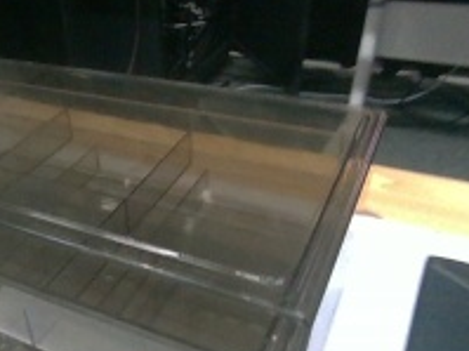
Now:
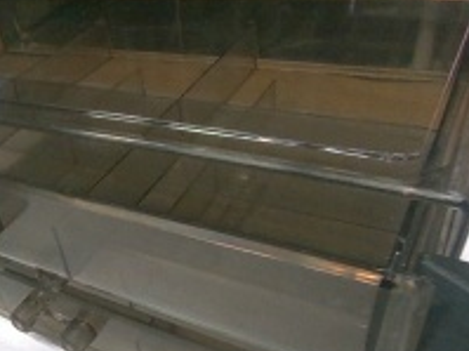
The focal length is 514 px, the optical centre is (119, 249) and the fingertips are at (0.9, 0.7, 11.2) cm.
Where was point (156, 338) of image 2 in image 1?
out of view
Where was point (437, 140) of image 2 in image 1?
[298, 267]
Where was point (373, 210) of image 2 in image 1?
[253, 316]
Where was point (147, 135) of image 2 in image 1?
[89, 241]
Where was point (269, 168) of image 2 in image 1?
[177, 279]
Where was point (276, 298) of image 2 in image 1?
out of view
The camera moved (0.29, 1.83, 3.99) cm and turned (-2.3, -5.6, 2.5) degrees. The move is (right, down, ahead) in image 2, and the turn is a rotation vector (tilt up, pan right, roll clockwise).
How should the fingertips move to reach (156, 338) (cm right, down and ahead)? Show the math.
In image 1: out of view, so can't triangulate
Estimated depth ≈ 16.8 cm
Right of the camera = (x − centre x) × depth / focal length = (156 − 119) × 16.8 / 514 = 1.2 cm
Down from the camera = (y − centre y) × depth / focal length = (338 − 249) × 16.8 / 514 = 2.9 cm
From the fingertips = (right, down, depth) − fingertips = (1.2, 2.9, 16.8) − (0.9, 0.7, 11.2) = (0.3, 2.2, 5.6) cm
Between the fingers? no
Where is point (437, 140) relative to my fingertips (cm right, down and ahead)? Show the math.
In image 1: (298, 267)
Lens distortion: small
With the camera's turn undone = (298, 267) rotated by (2.3, 5.6, -2.5) degrees = (357, 237)
Parallax in y = 237 − 140 = 97 px
Pixels from centre = 237 − 249 = -12 px
Depth = (focal length × move down − pixels from centre × move ahead) / parallax = (514 × 1.83 − (-12) × 3.99) / 97 = (940.62 − (-47.88)) / 97 = 988.5 / 97 = 10.2 cm
Right of the camera = (x − centre x) × depth / focal length = (437 − 119) × 10.2 / 514 = 6.3 cm
Down from the camera = (y − centre y) × depth / focal length = (140 − 249) × 10.2 / 514 = -2.2 cm
From the fingertips = (right, down, depth) − fingertips = (6.3, -2.2, 10.2) − (0.9, 0.7, 11.2) = (5.4, -2.9, -1.0) cm
Between the fingers? no
